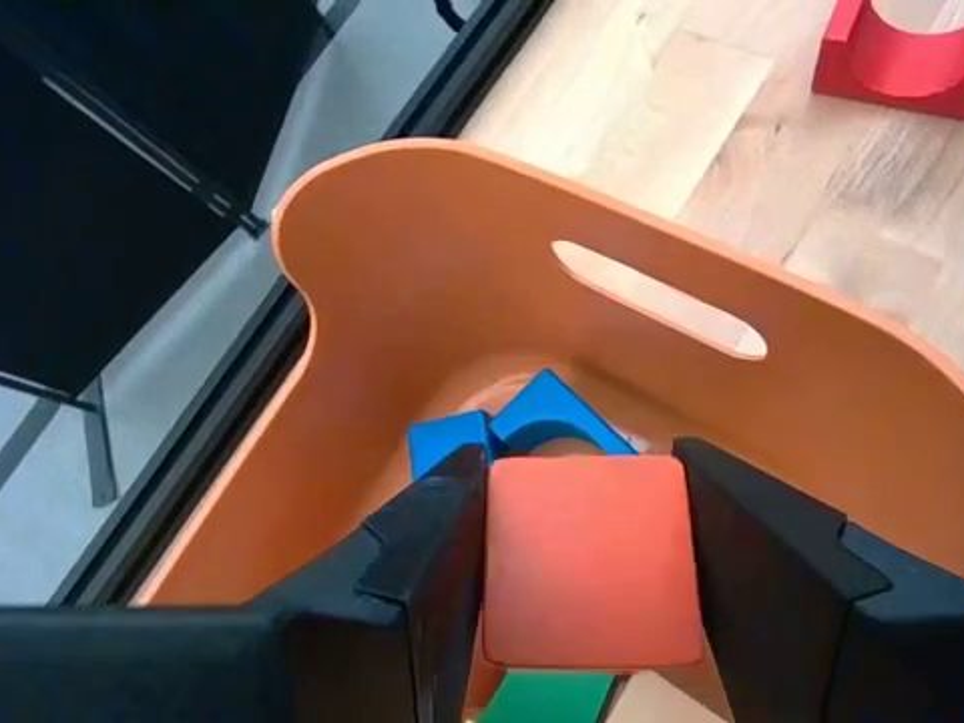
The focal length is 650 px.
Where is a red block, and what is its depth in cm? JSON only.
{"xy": [593, 559], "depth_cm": 9.0}
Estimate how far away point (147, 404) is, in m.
1.336
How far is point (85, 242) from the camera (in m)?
1.182
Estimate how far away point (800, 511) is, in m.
0.077
